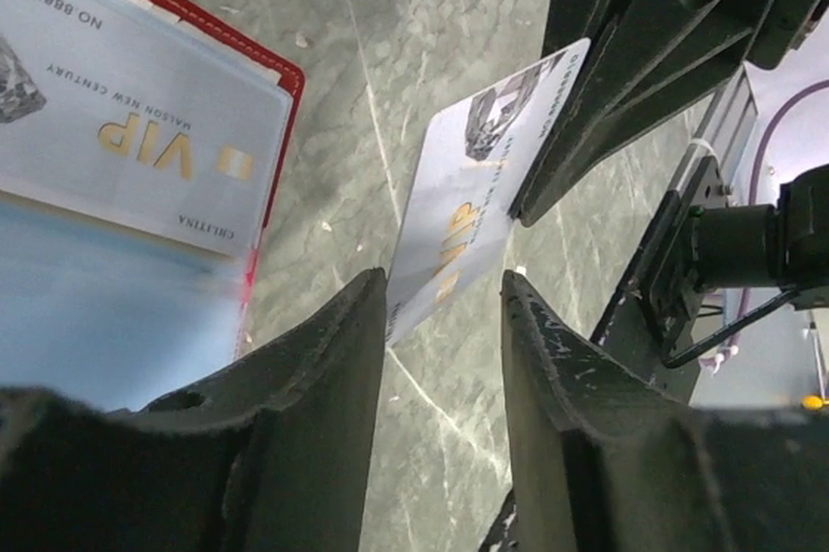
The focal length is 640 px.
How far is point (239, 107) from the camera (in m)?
0.198
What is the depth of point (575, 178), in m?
0.182
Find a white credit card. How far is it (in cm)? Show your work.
Position in the image: (82, 113)
Edge pixels: (72, 210), (137, 17)
Size in the image = √((137 − 72)² + (210 − 17)²) = 204 px
Physical size ≈ 5.6 cm
Distance = focal length × physical size ÷ size in the image = 640 × 5.6 ÷ 204 = 17.6 cm
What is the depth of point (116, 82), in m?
0.169
